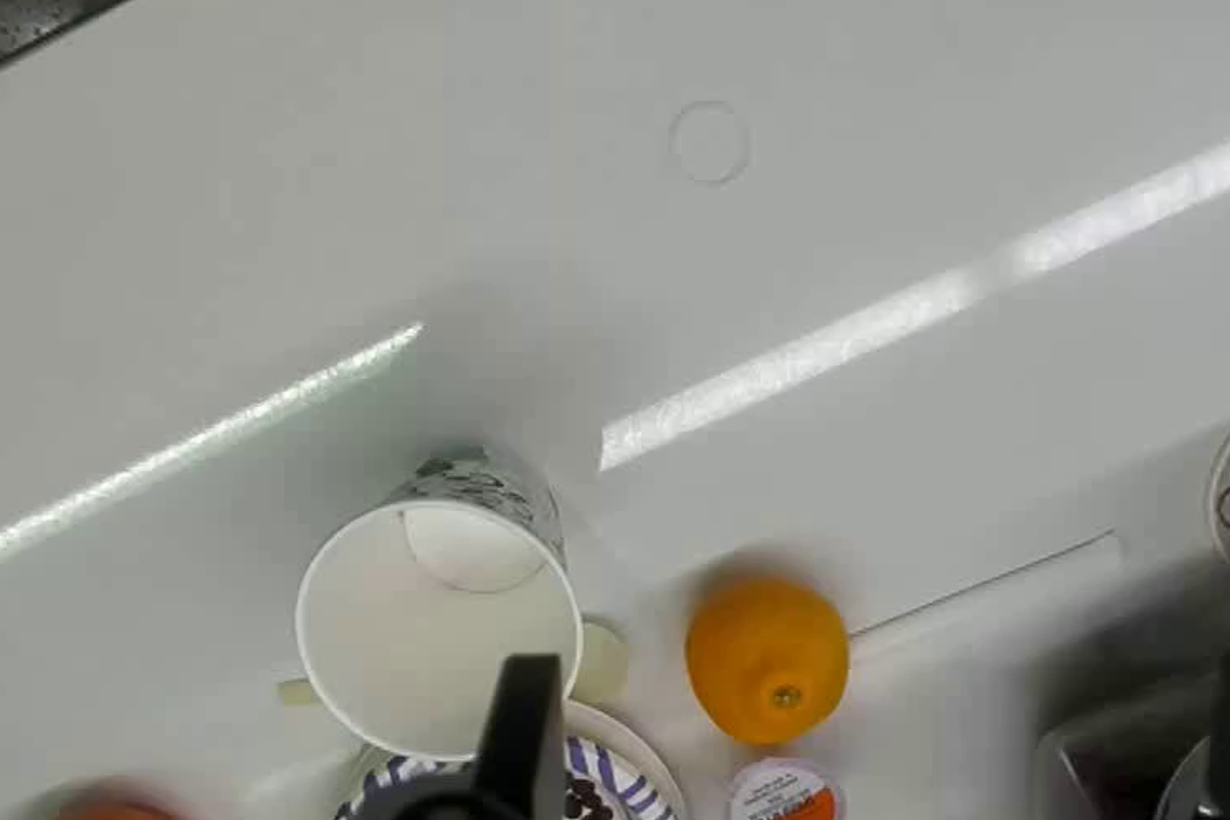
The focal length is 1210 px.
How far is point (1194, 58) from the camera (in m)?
0.42
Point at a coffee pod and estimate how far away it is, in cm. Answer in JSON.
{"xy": [786, 809], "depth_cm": 47.2}
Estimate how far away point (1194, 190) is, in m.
0.43
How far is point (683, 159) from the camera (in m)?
0.43
